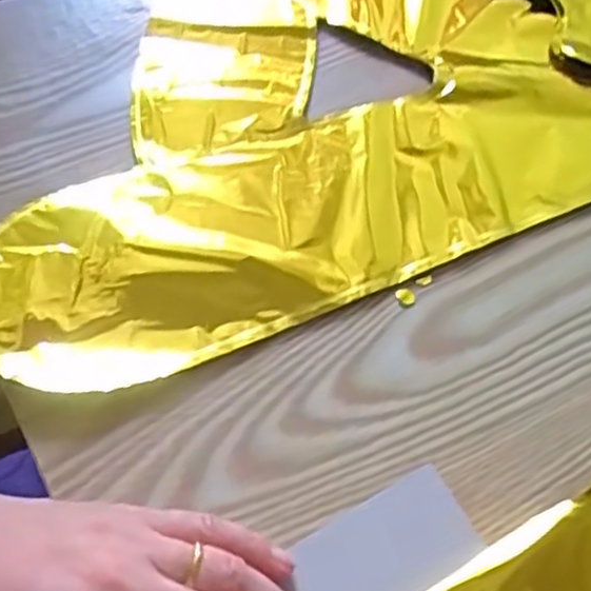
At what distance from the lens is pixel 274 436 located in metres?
0.326

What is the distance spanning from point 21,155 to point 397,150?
192 mm

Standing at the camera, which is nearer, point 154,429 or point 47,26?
point 154,429

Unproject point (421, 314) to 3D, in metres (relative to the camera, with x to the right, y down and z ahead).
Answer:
(0.058, 0.008, 0.359)

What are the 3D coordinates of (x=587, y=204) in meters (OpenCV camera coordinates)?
(0.147, -0.046, 0.395)

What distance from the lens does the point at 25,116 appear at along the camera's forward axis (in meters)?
0.397

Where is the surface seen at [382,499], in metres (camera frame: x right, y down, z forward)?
(0.035, 0.081, 0.317)

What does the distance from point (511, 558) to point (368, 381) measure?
0.287 feet

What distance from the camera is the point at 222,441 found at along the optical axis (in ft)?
1.056

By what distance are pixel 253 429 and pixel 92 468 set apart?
2.63 inches

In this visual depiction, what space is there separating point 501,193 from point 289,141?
111mm

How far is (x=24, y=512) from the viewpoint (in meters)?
0.270

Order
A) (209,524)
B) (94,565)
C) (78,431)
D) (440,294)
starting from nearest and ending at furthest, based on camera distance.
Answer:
(94,565), (209,524), (78,431), (440,294)

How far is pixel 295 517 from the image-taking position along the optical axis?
0.313 meters

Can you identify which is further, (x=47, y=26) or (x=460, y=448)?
(x=47, y=26)

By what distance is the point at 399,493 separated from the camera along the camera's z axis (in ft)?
1.045

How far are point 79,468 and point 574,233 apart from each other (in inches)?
10.11

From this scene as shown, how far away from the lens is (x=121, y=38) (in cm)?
43.0

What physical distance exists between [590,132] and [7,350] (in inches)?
12.46

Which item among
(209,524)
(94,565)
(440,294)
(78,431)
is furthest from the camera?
(440,294)

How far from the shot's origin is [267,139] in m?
0.400

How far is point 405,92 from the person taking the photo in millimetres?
424

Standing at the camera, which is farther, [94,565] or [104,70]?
[104,70]
